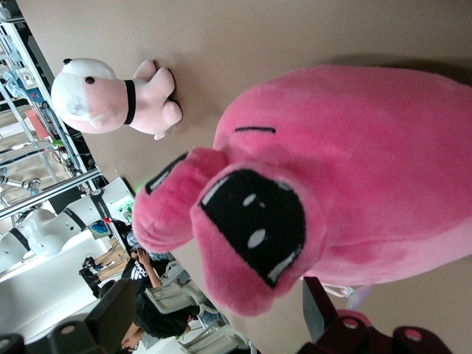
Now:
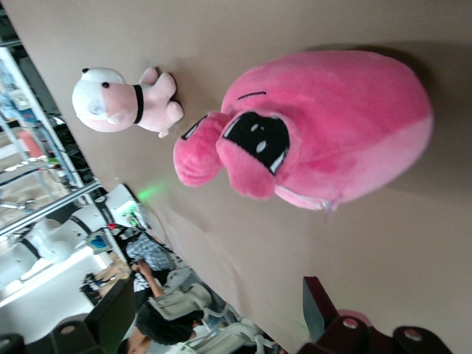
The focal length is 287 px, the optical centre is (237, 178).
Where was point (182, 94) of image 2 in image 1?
[181, 93]
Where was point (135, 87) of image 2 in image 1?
[127, 83]
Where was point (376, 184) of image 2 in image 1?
[428, 271]
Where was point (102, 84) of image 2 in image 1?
[86, 79]
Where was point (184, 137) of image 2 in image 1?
[149, 188]
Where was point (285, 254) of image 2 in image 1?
hidden
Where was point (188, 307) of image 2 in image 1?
[183, 302]
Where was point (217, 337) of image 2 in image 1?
[211, 336]
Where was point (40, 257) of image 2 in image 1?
[29, 249]
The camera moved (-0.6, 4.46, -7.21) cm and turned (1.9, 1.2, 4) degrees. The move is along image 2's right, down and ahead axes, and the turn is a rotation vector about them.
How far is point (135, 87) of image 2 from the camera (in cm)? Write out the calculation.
Match in image 1: (127, 83)
Lens distortion: small
With the camera's turn undone = (127, 83) rotated by (-1.9, -1.2, -4) degrees = (115, 101)
Disparity in x = 115 - 135 = -20 px
Pixels from centre = 115 - 237 = -122 px
Depth = (focal length * move right - pixels from centre * move ahead) / disparity = (287 * (-0.6) - (-122) * (-7.21)) / (-20) = (-172.2 - 879.62) / (-20) = -1051.82 / (-20) = 52.6 cm
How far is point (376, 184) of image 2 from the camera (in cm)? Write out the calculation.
Match in image 1: (428, 271)
Lens distortion: small
With the camera's turn undone = (428, 271) rotated by (-1.9, -1.2, -4) degrees = (428, 267)
Disparity in y = 267 - 184 = 83 px
Pixels from centre = 267 - 178 = 89 px
Depth = (focal length * move down - pixels from centre * move ahead) / disparity = (287 * 4.46 - 89 * (-7.21)) / 83 = (1280.02 - (-641.69)) / 83 = 1921.71 / 83 = 23.2 cm
